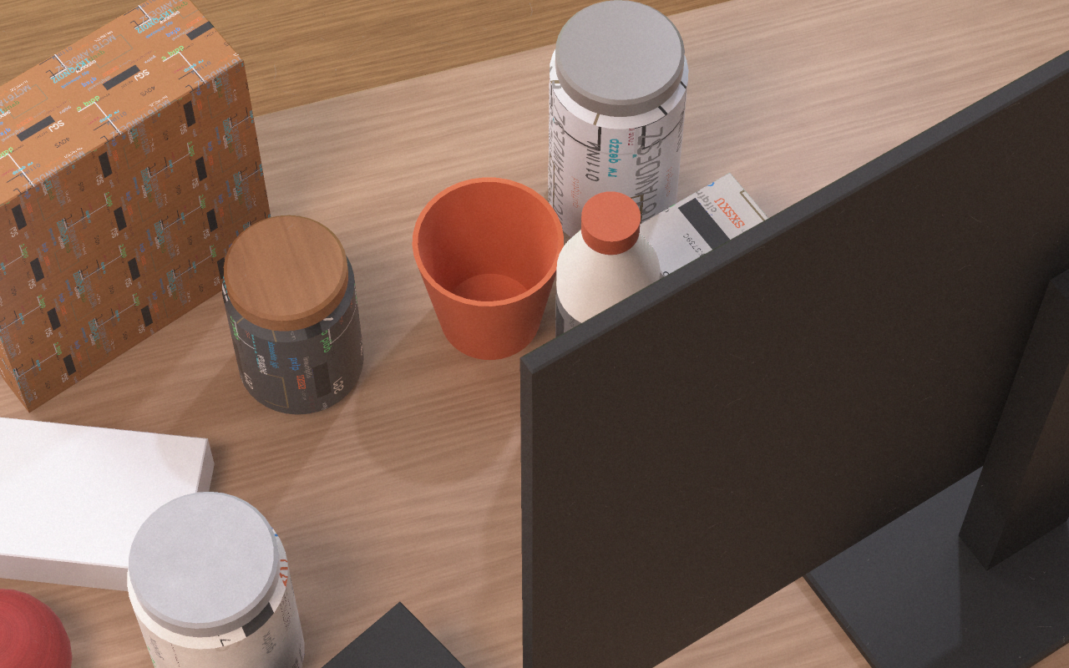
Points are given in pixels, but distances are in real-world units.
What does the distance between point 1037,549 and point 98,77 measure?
21.95 inches

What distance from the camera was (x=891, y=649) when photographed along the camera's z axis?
1294mm

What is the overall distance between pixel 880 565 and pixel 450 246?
0.298m

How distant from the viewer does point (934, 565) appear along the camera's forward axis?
51.88 inches

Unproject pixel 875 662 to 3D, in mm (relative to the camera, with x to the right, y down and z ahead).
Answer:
(180, 173, 1291)

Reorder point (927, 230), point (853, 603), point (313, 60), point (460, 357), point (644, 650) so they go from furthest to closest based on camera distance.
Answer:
point (313, 60) > point (460, 357) > point (853, 603) > point (644, 650) > point (927, 230)

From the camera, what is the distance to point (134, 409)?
1.375 metres

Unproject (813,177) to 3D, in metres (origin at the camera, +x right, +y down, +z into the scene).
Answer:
(0.166, -0.093, 1.453)

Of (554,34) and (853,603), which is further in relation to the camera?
(554,34)

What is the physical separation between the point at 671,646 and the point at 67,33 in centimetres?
133.0

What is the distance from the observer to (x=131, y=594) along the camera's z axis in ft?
3.945

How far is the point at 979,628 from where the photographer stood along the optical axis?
130.0 centimetres

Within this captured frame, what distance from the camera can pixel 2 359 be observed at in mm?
1341

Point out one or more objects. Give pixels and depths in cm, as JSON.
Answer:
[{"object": "cup", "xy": [488, 263], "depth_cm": 140.8}]

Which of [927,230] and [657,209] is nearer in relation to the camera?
[927,230]

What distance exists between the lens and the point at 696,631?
1.199 m

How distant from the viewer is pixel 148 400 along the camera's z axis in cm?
137.8

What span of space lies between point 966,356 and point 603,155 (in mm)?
295
